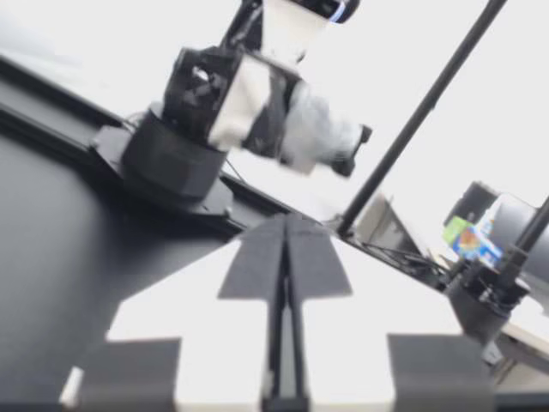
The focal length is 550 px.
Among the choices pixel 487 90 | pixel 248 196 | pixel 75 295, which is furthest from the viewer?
pixel 487 90

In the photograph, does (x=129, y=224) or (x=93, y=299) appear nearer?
(x=93, y=299)

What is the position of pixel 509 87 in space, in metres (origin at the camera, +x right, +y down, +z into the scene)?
(0.790, -0.420, 1.978)

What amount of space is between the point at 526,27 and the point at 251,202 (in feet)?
4.889

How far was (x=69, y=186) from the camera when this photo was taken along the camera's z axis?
1.988ft

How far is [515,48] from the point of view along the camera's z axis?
1925 millimetres

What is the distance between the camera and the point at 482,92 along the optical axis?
1975mm

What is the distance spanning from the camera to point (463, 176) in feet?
6.814

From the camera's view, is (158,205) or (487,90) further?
(487,90)

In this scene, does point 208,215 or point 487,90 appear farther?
point 487,90

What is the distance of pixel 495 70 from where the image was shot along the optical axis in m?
1.948

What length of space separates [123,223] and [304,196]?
0.459 m

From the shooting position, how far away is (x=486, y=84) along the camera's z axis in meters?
1.964

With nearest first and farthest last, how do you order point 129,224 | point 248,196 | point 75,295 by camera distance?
point 75,295
point 129,224
point 248,196

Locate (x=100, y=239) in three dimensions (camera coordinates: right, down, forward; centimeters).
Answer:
(-19.2, 3.6, 55.2)

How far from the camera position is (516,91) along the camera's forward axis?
6.519 feet

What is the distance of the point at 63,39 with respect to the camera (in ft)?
3.176

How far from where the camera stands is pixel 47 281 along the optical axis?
1.498 ft

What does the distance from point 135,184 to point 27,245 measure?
170 millimetres

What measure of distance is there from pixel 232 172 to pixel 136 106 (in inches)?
8.21

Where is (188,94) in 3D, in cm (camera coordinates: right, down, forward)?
(-11.8, -12.4, 62.6)

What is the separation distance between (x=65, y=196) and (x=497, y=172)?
1.829 metres

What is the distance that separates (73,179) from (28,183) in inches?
2.40
